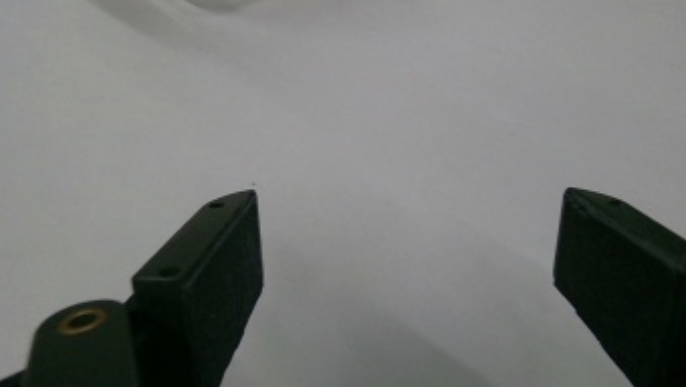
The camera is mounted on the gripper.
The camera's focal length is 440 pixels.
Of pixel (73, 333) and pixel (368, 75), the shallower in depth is pixel (73, 333).
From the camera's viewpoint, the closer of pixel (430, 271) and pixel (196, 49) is pixel (430, 271).
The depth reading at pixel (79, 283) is 13.8 centimetres.
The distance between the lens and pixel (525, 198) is 16.9 centimetres.
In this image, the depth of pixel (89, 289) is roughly 13.7 centimetres.
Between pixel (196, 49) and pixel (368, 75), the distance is 8.1 centimetres.
